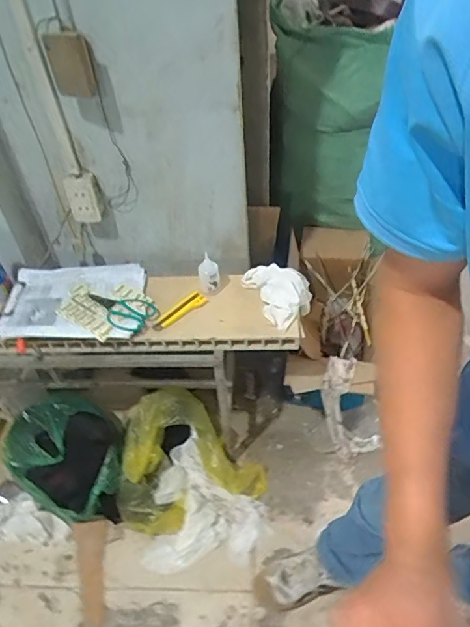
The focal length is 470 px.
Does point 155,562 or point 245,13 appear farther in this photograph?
point 155,562

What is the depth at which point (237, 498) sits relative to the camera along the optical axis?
1.26 meters

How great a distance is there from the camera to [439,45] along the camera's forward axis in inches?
9.54

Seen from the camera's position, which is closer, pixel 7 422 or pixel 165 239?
pixel 165 239

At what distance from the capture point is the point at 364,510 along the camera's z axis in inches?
33.67

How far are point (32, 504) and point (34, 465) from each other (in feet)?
0.37

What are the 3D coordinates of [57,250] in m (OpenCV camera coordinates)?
(-0.449, -0.158, 1.199)

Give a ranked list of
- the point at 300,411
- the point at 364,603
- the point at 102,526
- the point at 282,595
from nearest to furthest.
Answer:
the point at 364,603, the point at 282,595, the point at 102,526, the point at 300,411

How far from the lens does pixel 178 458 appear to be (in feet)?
4.19

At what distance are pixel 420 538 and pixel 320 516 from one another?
0.98m

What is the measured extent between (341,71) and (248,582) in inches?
53.31

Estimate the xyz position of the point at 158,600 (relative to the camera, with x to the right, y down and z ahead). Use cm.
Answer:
(-18.3, 68.9, 112.9)

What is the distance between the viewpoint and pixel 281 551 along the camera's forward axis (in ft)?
3.86

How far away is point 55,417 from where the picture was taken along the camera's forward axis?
52.30 inches

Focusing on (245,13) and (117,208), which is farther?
(117,208)

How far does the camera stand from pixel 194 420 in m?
1.30

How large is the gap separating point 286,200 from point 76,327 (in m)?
0.86

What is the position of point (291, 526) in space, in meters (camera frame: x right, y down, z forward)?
(0.148, 0.561, 1.242)

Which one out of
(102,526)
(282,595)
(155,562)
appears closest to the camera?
(282,595)

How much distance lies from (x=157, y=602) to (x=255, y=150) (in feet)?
3.82

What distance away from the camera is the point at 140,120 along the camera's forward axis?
102.9 cm

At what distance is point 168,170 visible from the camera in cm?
113.2

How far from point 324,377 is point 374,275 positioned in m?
0.41
